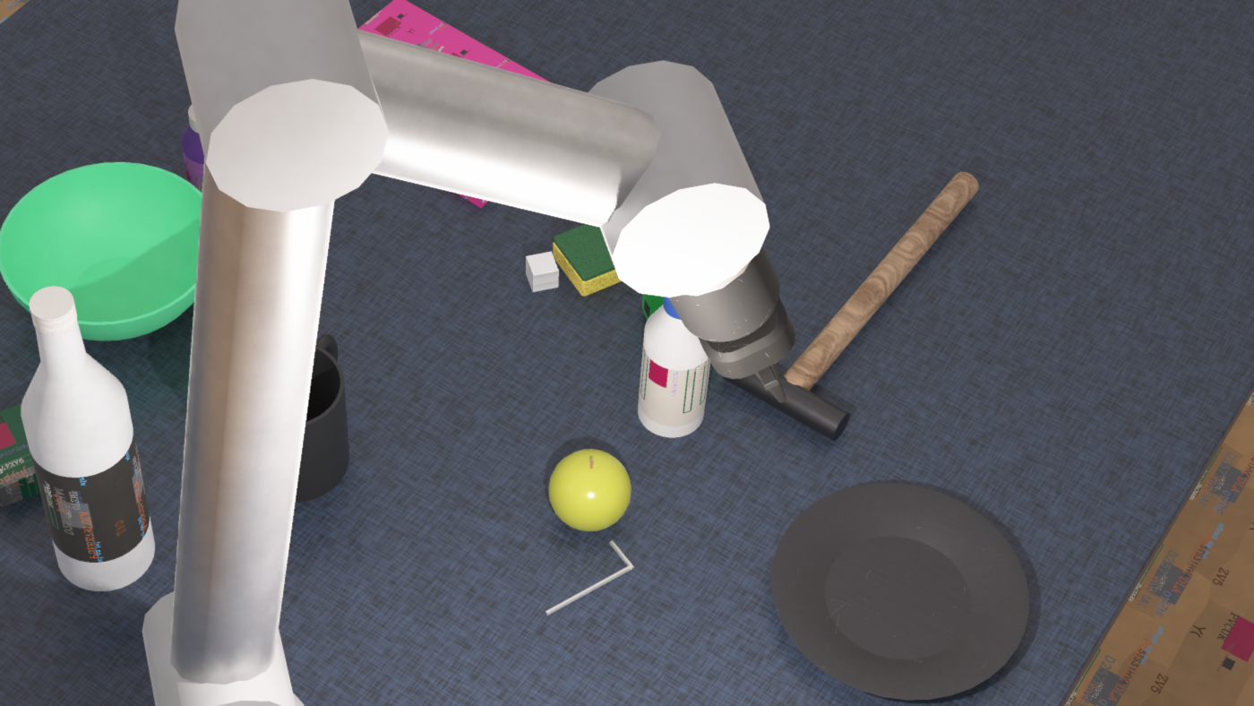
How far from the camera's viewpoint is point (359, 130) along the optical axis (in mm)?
1156

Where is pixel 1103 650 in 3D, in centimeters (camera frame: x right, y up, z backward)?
(58.5, -36.6, -281.5)

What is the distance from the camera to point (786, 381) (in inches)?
75.53

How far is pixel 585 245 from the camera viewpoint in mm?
2002

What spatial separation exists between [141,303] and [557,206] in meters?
0.79

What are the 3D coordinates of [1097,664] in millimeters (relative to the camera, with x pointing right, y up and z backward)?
(575, -380, -2802)

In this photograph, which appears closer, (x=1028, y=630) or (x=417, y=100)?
(x=417, y=100)

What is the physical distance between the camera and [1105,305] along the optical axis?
2024 millimetres

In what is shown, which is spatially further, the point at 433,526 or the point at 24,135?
the point at 24,135

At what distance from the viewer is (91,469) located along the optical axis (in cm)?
166.4

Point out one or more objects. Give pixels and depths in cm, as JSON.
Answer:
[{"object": "bottle", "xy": [84, 455], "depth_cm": 165.0}]

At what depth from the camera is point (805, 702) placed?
68.99 inches

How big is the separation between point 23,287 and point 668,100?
32.69 inches

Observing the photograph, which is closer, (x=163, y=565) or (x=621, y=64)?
(x=163, y=565)

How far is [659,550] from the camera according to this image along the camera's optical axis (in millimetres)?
1835

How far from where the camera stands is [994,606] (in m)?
1.80

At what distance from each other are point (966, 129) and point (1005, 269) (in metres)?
0.17

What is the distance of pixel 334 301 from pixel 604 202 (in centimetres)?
75.0
